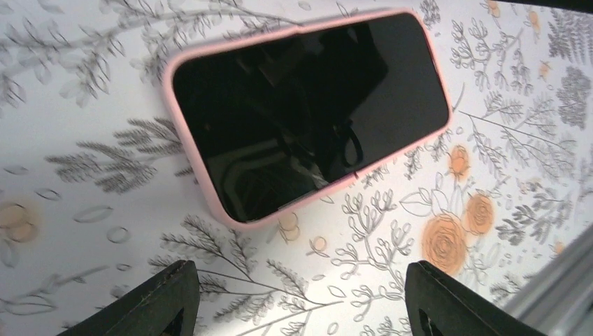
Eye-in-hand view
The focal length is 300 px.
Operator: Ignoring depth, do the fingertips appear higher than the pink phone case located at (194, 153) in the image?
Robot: No.
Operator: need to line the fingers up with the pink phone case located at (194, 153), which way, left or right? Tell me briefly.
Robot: From what I can see, left.
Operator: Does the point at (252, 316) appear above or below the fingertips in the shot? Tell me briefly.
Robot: In the shot, the point at (252, 316) is below the fingertips.
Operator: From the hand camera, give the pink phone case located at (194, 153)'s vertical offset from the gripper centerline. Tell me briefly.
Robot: It's 2.6 cm up.
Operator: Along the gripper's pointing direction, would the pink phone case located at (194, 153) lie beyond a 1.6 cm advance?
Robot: yes
